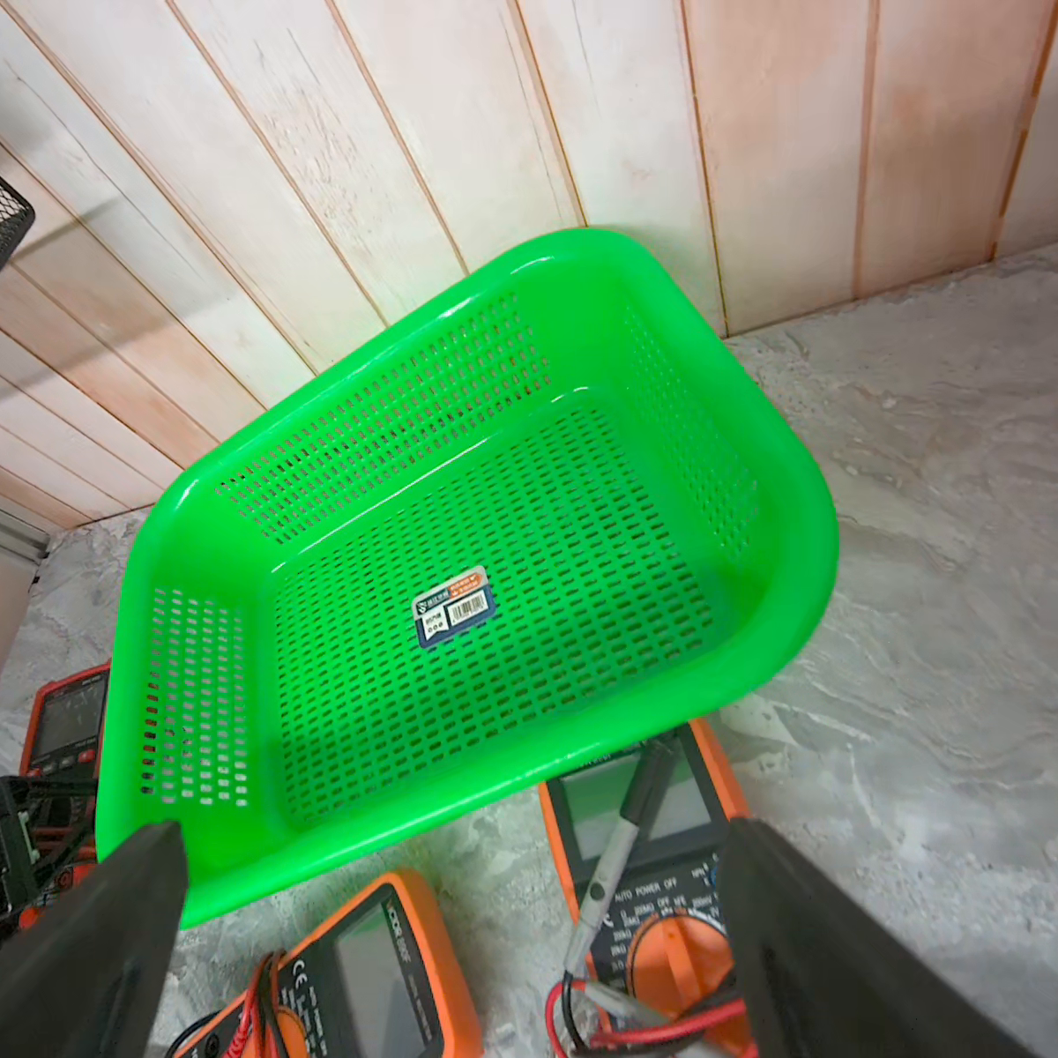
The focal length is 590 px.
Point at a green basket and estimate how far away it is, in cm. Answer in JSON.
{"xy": [817, 549], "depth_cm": 21.1}
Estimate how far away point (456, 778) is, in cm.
23.4
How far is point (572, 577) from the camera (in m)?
0.352
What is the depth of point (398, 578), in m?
0.411
